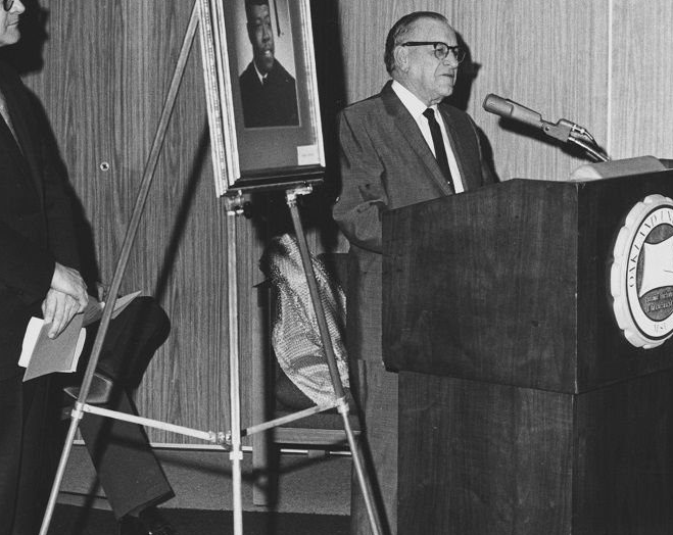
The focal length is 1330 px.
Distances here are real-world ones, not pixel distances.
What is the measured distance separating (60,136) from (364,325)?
2113mm

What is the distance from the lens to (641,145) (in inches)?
190

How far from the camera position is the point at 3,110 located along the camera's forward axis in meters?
3.01

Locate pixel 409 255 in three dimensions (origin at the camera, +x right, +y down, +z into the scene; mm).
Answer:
(161, -26, 2954)

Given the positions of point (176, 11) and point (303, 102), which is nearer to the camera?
point (303, 102)

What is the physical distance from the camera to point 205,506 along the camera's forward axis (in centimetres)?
460

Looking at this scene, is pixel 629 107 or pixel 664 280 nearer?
pixel 664 280

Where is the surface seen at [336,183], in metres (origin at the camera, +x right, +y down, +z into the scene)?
(0.00, -0.31, 4.82)

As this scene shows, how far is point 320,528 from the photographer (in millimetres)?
4324

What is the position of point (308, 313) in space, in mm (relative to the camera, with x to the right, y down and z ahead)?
(-93, 157, 4483)

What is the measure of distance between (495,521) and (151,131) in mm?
2680

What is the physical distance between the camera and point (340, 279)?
4.75 meters

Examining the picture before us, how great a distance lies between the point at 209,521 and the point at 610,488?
1980 mm

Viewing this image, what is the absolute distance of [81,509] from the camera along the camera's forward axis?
4510mm

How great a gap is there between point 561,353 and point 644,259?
0.89ft

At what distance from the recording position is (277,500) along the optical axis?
4622 mm

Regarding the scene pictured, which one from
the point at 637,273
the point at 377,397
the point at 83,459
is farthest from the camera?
the point at 83,459

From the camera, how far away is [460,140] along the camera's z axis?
365 cm

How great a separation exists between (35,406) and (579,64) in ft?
8.48

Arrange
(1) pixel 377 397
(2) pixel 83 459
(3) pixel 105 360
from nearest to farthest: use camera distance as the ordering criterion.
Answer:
(1) pixel 377 397 → (3) pixel 105 360 → (2) pixel 83 459

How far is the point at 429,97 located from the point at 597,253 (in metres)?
1.07

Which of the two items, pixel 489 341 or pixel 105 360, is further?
pixel 105 360

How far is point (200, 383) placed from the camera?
512cm
